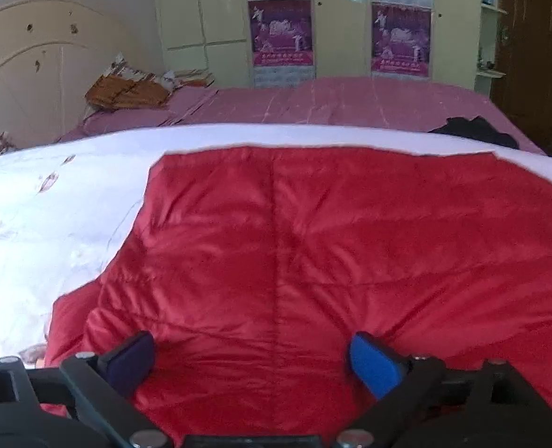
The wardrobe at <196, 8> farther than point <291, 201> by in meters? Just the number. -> 1.56
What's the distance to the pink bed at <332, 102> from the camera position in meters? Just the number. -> 1.27
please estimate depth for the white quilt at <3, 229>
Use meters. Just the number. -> 0.26
